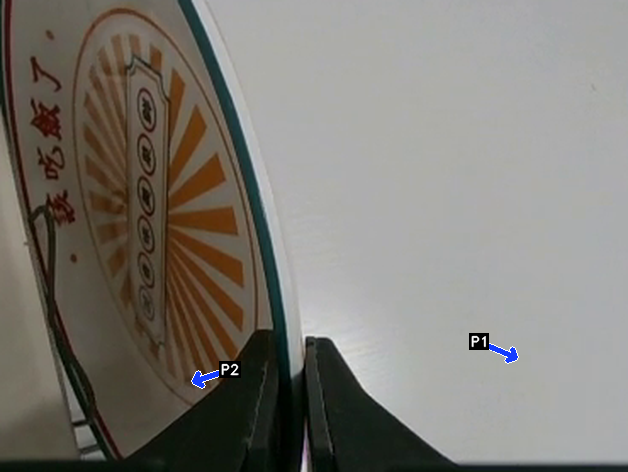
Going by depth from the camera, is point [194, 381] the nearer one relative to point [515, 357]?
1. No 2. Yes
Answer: 2
